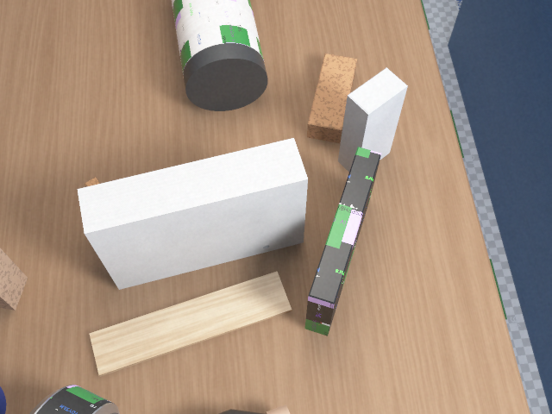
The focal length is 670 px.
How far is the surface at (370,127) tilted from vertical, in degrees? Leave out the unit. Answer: 0
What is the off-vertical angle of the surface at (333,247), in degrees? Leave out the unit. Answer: 90
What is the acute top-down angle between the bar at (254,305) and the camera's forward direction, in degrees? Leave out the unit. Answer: 71
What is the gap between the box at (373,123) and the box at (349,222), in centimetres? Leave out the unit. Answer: 1.5
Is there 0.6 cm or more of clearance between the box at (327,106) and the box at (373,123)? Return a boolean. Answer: true
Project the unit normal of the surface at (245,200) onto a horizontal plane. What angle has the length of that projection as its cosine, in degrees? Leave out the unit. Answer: 0
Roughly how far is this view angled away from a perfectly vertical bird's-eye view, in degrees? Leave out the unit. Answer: 27
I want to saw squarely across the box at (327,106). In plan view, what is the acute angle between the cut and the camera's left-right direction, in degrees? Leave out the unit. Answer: 13
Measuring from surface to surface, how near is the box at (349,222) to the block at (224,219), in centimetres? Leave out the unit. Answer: 2.1
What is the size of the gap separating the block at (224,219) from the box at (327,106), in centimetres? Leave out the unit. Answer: 6.4
